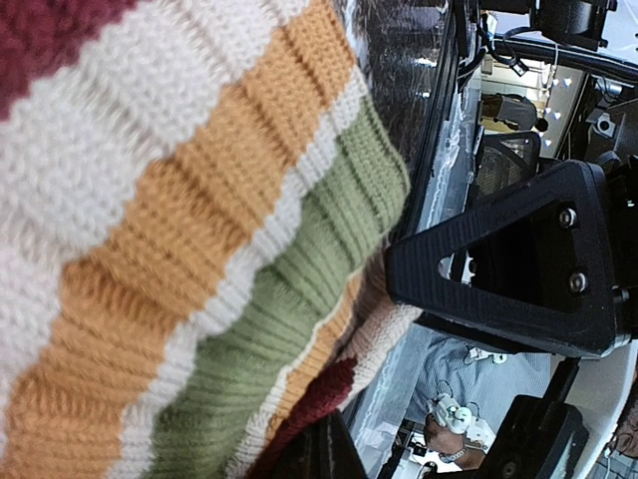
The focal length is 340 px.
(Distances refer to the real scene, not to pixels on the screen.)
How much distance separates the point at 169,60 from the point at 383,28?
0.285ft

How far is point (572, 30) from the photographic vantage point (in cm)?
21.6

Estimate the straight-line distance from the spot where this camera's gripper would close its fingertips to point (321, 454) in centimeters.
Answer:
2.7

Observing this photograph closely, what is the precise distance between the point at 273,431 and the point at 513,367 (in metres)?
1.16

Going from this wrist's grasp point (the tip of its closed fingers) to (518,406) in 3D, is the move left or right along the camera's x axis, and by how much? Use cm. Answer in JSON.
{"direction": "right", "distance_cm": 8.4}

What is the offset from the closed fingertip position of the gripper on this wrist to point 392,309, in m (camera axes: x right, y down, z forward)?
(0.021, -0.032, 0.005)

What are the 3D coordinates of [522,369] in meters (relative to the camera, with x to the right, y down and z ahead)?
(0.704, 0.427, 0.931)

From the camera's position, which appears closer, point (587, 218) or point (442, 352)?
point (587, 218)

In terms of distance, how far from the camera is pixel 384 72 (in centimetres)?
10.7

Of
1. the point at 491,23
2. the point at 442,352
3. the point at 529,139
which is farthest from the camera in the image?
the point at 529,139

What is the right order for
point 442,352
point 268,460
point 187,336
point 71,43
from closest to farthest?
point 71,43
point 187,336
point 268,460
point 442,352

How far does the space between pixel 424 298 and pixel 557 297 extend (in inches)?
2.11

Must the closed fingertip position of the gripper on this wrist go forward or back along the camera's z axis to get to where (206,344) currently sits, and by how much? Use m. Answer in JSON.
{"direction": "back", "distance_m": 0.035}

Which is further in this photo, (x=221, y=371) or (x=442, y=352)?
(x=442, y=352)

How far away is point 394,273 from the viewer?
0.309ft

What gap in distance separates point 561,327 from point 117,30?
128mm

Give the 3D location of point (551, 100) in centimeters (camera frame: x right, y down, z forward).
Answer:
(274.5, -159.8, 300.4)

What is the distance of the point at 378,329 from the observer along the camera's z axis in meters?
0.09

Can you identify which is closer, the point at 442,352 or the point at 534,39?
the point at 534,39

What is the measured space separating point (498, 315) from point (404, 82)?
0.328 ft

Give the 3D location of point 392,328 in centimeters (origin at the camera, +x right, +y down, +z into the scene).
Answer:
(2.3, 2.5, 9.4)

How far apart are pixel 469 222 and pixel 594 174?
0.176 ft

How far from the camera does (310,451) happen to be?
0.215 ft

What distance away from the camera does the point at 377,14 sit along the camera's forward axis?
0.303ft

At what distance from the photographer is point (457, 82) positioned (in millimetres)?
292

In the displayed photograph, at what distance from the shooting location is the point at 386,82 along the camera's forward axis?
111 mm

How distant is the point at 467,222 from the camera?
4.10 inches
